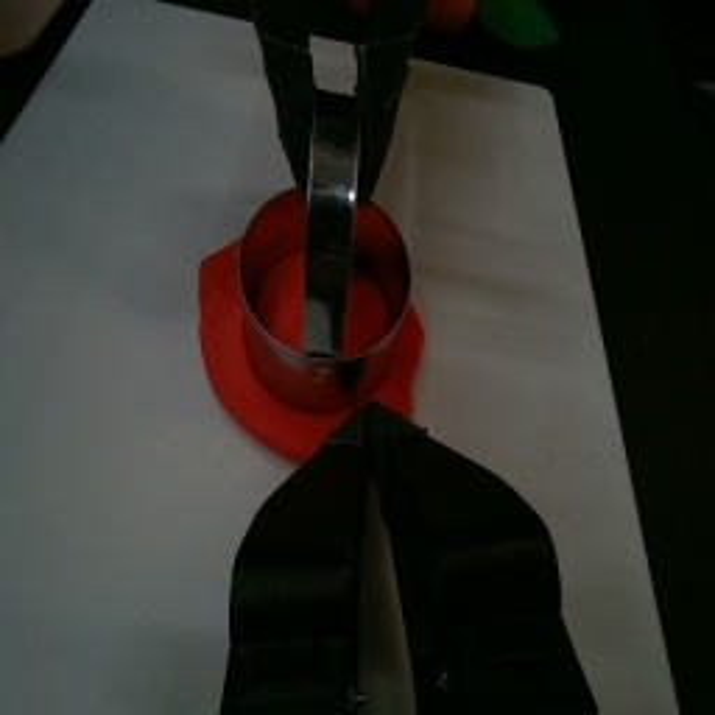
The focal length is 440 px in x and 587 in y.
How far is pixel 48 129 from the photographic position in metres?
0.19

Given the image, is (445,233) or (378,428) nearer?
(378,428)

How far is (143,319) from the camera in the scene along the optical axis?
0.530ft

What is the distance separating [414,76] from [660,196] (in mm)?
144

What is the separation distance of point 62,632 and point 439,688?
0.346 ft

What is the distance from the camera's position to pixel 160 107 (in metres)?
0.21

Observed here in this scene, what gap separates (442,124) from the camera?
231 mm

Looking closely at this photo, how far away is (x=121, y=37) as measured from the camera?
223 millimetres

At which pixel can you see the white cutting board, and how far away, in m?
(532,280), 0.197 m

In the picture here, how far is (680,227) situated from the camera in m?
0.23

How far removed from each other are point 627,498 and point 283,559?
0.14 metres

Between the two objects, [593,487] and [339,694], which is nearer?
[339,694]

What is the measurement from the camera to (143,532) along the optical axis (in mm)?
132

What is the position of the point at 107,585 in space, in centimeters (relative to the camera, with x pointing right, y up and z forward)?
(-7.4, -4.8, 12.6)

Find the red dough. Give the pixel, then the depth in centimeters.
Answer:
(266, 406), 14.7 centimeters

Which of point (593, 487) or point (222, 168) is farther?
point (222, 168)

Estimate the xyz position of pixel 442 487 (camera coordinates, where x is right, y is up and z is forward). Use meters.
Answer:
(0.017, -0.019, 0.091)

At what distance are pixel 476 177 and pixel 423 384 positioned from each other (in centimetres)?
9.8

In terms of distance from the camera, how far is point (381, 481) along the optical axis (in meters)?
0.13
